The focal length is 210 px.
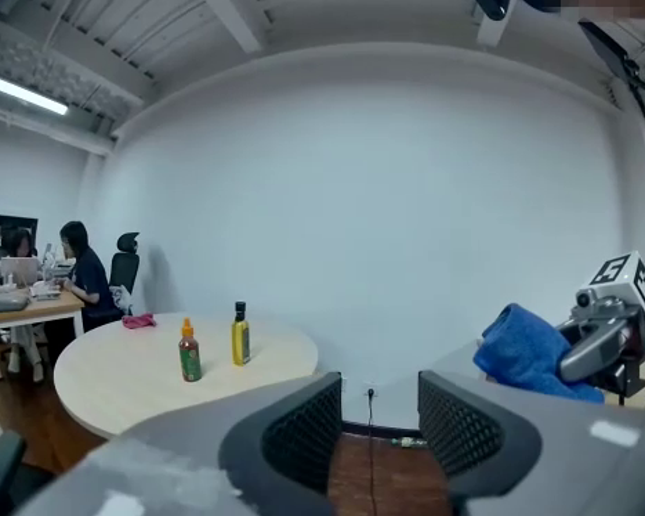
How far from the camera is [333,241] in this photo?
115.4 cm

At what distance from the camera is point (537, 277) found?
771 mm

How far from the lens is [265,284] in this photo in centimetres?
128.6

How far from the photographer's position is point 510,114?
0.814 metres

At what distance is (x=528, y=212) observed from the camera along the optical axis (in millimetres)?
796

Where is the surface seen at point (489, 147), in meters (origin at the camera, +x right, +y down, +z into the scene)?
(0.922, -0.661, 0.871)

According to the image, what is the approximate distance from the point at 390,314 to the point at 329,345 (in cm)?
39.5

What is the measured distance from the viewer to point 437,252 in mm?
970

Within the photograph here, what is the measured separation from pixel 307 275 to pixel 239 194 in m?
0.725

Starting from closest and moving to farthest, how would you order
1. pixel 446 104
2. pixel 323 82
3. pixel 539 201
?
pixel 539 201, pixel 446 104, pixel 323 82

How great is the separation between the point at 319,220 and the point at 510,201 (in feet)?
3.588

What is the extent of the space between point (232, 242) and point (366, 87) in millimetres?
1328

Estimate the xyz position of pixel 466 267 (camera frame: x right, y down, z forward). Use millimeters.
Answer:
(741, 49, 916)

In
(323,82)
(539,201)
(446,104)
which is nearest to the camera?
(539,201)

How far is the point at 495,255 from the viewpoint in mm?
863

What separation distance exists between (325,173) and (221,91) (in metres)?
1.358

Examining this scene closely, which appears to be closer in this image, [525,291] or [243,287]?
[525,291]

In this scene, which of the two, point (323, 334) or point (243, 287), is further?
point (243, 287)

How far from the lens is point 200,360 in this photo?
2.098 ft

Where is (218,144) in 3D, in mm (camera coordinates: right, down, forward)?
(-816, -849, 1471)

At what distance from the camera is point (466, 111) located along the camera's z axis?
913 millimetres

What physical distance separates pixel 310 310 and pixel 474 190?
1148 mm
